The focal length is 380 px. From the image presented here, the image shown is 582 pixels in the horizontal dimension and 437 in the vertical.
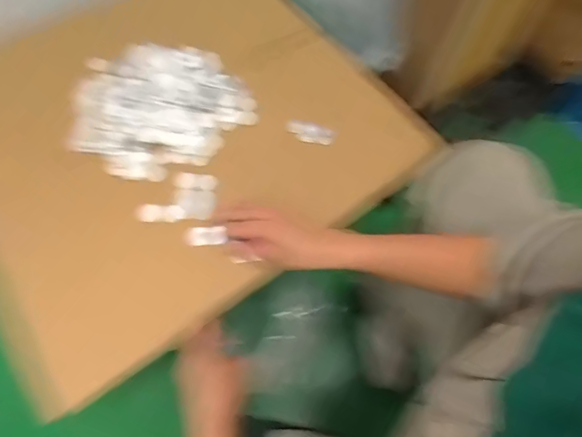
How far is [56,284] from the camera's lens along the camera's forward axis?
459 millimetres

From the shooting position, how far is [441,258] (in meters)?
0.420

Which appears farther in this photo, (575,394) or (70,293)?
(70,293)

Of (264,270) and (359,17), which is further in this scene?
(359,17)

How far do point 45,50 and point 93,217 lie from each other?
1.420 ft

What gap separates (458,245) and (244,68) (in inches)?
17.31

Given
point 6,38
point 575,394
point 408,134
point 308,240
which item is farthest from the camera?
point 6,38

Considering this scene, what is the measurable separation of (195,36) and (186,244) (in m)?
0.372

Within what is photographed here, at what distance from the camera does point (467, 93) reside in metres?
0.978

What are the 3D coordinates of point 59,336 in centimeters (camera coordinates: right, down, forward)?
(-26.3, 13.4, 43.6)

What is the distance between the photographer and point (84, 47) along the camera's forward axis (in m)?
0.724

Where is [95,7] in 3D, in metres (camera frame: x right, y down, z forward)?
(-0.343, -0.370, 0.675)

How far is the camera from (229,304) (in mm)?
484

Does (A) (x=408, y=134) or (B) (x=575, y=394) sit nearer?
(B) (x=575, y=394)

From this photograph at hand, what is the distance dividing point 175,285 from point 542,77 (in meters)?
0.985

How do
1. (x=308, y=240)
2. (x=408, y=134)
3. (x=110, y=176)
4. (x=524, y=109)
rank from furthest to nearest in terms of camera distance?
(x=524, y=109) > (x=408, y=134) > (x=110, y=176) > (x=308, y=240)

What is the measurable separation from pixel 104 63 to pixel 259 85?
0.259m

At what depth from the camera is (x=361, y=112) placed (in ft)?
2.035

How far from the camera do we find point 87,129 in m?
0.567

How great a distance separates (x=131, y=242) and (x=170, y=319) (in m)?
0.115

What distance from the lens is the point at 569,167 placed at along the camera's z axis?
4.126 feet

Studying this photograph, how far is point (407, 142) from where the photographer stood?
1.999 feet

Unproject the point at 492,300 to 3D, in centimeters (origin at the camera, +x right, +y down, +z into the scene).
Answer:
(21.0, 8.5, 39.9)
